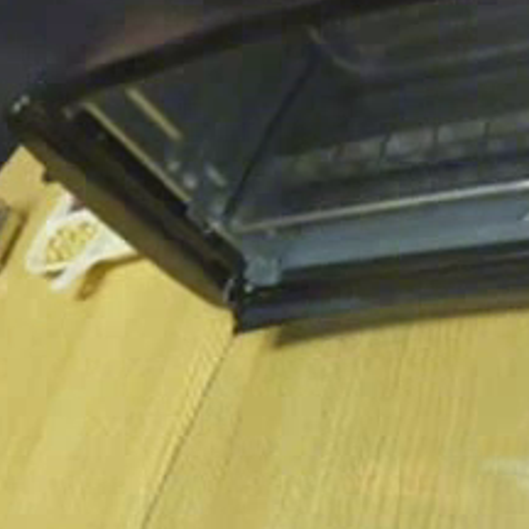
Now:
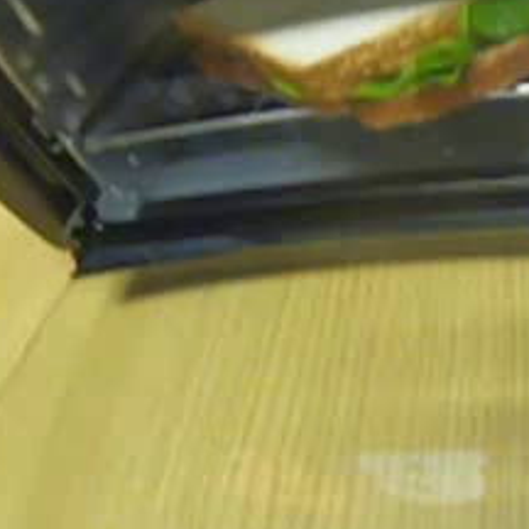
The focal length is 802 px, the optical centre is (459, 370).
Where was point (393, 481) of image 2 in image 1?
[492, 488]
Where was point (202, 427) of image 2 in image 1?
[346, 448]
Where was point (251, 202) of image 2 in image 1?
[373, 267]
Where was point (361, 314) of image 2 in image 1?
[467, 355]
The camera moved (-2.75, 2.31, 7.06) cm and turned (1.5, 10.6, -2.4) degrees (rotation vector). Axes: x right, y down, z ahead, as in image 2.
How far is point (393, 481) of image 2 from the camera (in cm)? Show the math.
Same point in image 1: (492, 488)
Lens distortion: too large to triangulate
Depth by eye ≈ 23.9 cm
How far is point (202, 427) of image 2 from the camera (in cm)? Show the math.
Same point in image 1: (346, 448)
Lens distortion: too large to triangulate
Depth by eye ≈ 26.5 cm
